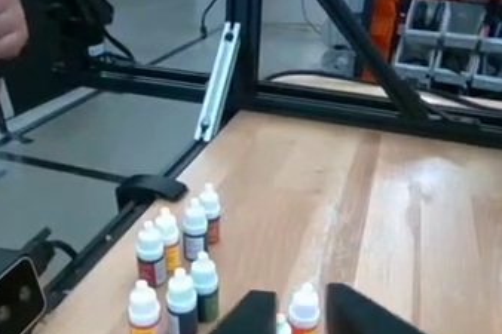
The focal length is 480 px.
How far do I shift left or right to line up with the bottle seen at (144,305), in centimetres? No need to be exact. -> left 7 cm
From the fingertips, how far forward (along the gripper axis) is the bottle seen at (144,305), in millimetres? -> approximately 140 mm
